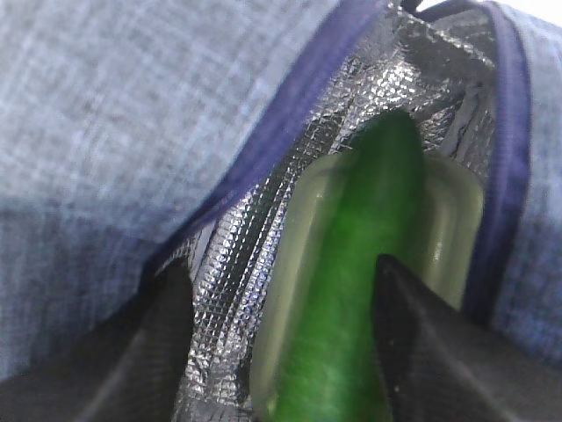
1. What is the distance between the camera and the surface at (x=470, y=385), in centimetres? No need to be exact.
6
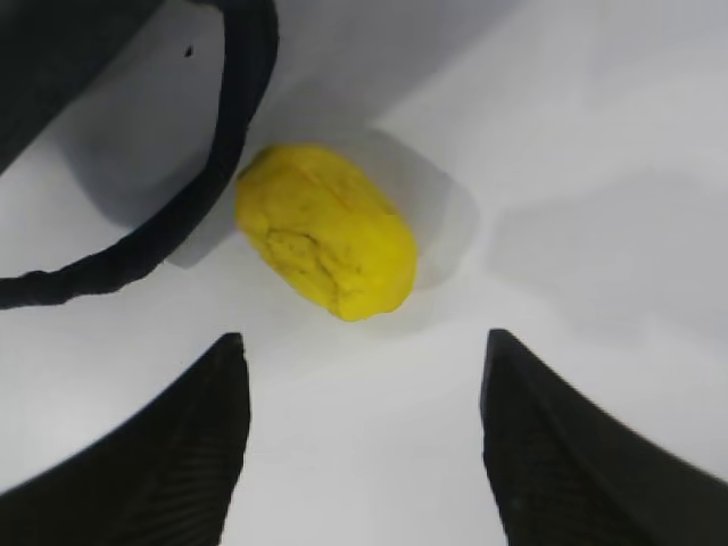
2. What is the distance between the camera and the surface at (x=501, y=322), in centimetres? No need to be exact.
23
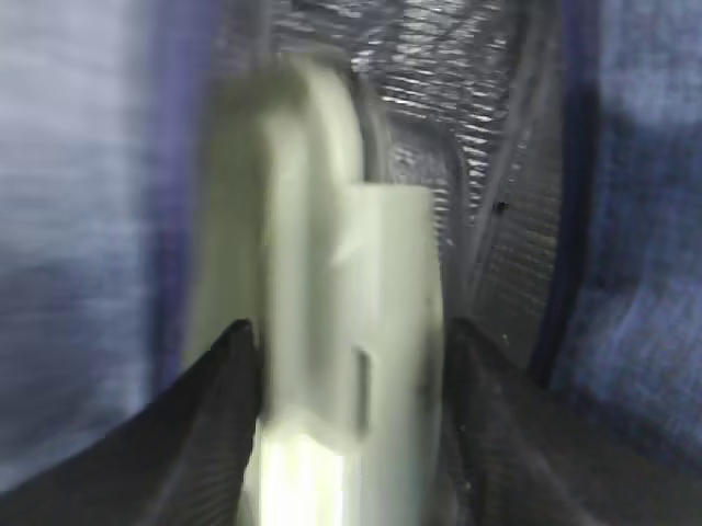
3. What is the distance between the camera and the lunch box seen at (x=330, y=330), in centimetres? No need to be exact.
10
